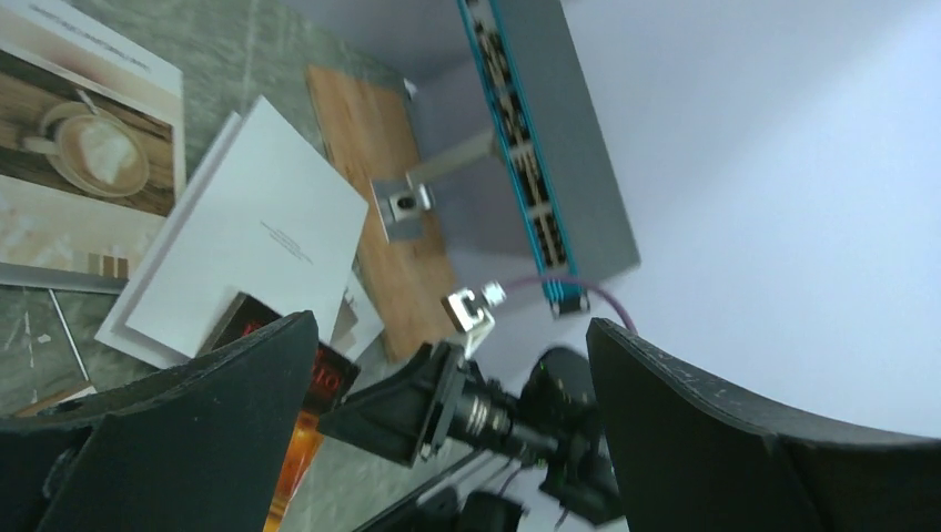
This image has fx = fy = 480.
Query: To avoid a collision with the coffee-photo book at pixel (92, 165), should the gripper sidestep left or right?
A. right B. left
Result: A
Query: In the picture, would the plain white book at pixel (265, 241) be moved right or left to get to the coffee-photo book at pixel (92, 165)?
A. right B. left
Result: B
